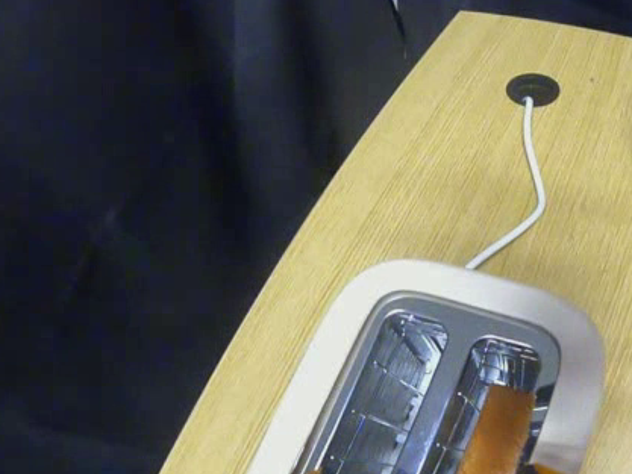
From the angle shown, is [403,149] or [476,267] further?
[403,149]

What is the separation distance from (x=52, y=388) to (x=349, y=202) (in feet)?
1.672

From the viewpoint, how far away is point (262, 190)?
957 millimetres

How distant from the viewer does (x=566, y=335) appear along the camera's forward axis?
0.168 meters

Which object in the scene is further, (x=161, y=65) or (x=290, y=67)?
(x=290, y=67)

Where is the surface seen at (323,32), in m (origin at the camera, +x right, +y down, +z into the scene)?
(-0.005, -0.427, 0.842)

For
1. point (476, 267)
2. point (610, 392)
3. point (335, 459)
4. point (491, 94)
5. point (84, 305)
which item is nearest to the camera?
point (335, 459)

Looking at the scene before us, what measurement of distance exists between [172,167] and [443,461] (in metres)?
0.696

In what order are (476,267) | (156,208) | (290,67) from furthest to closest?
(290,67) > (156,208) > (476,267)

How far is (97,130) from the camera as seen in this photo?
641 millimetres

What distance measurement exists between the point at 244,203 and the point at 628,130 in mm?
674

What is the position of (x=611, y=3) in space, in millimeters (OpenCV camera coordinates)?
(415, -423, 577)

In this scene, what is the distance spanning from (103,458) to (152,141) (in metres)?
0.549

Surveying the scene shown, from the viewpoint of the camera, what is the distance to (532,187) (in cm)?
41.2

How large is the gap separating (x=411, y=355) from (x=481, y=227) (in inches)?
9.17

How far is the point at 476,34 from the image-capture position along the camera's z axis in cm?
56.6

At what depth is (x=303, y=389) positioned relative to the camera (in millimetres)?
206

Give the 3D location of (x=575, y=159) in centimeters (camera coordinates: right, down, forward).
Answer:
(23.4, -8.7, 41.0)

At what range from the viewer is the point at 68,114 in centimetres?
59.9

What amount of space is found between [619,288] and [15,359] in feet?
2.342

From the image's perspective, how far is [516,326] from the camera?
0.179 metres

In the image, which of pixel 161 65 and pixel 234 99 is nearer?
pixel 161 65

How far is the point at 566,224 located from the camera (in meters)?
0.379
